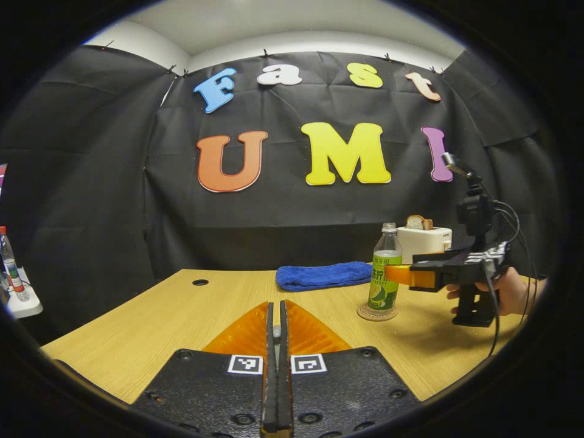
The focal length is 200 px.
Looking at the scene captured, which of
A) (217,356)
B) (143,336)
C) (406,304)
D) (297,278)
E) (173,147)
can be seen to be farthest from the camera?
(173,147)

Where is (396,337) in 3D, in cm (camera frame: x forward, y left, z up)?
(22.7, -18.0, -21.9)

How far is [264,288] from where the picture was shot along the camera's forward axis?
515 mm

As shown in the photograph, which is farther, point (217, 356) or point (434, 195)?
point (434, 195)

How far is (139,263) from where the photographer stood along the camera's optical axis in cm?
62.9

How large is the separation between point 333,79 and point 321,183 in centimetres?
63.8

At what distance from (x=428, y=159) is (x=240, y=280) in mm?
906

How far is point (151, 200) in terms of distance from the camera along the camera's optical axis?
0.694 meters

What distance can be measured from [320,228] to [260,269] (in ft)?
0.927

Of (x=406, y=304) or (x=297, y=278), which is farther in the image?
(x=297, y=278)

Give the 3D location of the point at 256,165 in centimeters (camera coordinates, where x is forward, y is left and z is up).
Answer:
(71.3, 13.4, 23.4)

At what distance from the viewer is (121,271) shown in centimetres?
53.7

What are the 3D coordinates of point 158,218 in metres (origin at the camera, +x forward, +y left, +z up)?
(0.707, 0.584, 0.004)

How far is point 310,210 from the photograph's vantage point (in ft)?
2.268

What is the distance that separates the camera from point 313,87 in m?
0.712

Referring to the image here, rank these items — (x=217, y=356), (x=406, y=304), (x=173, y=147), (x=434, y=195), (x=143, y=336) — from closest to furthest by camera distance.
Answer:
(x=217, y=356)
(x=143, y=336)
(x=406, y=304)
(x=434, y=195)
(x=173, y=147)

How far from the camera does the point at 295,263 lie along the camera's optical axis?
0.696 meters

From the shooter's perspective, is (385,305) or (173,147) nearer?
(385,305)

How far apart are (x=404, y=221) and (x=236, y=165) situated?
704mm

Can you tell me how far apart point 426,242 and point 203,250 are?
0.791m

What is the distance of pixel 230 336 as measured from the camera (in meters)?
0.089

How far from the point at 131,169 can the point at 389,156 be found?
110.1 centimetres

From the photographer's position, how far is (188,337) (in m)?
0.240
